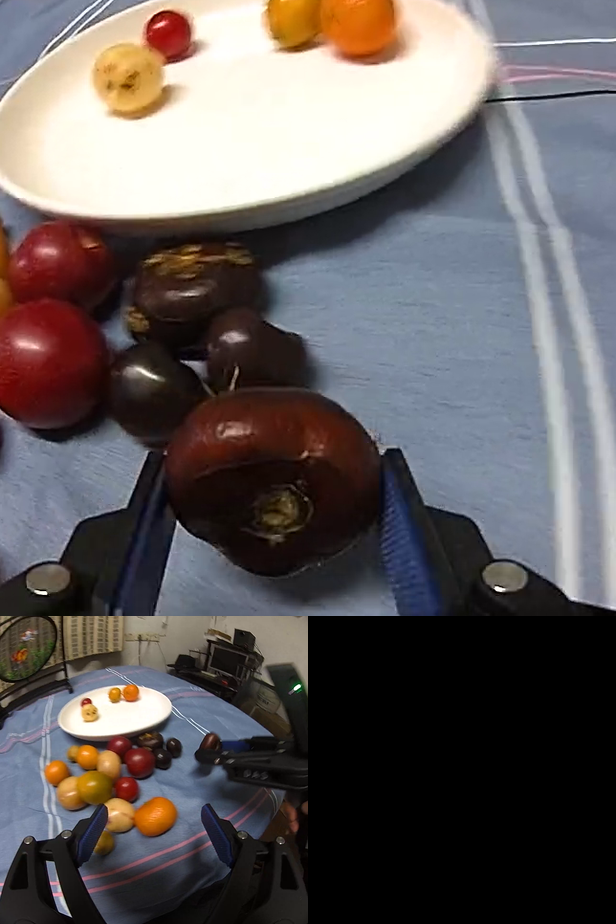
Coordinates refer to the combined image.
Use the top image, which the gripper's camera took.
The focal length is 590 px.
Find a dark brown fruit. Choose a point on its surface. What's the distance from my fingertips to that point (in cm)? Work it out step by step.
Where the fingertips would meet: pixel (284, 481), depth: about 12.9 cm
Dark brown fruit: pixel (273, 473), depth: about 9.7 cm
Ahead = object depth - fingertip depth = 9.7 - 12.9 = -3.2 cm
Right of the fingertips: about -0.2 cm
Down from the fingertips: about -1.0 cm
Total distance = sqrt(ahead^2 + right^2 + down^2) = sqrt((-3.2)^2 + (-0.2)^2 + (-1.0)^2) = 3.4 cm
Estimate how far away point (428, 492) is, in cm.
15.0
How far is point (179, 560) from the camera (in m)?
0.15
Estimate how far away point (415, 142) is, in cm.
19.9
